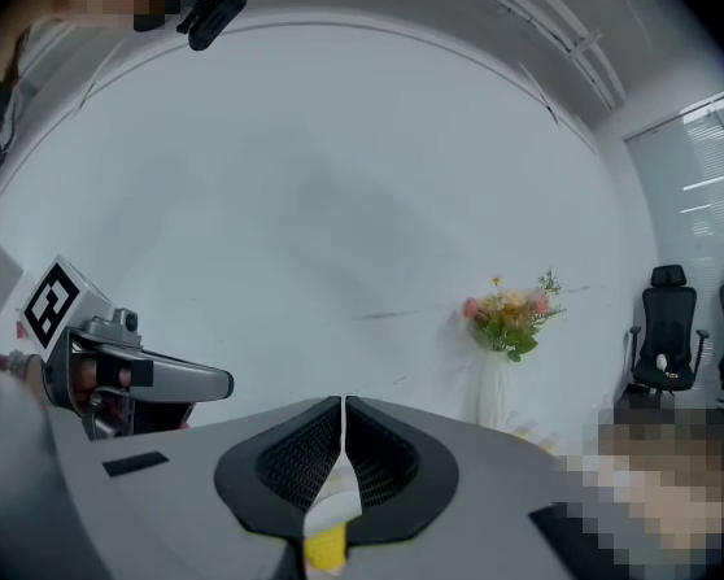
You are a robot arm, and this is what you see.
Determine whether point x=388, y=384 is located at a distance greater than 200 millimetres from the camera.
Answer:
yes
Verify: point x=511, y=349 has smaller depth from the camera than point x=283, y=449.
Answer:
no
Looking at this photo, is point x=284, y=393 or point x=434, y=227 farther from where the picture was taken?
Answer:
point x=434, y=227
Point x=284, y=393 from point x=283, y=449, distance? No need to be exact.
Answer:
304 millimetres
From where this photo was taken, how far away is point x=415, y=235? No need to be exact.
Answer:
383 millimetres
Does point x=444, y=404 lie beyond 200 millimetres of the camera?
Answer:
yes
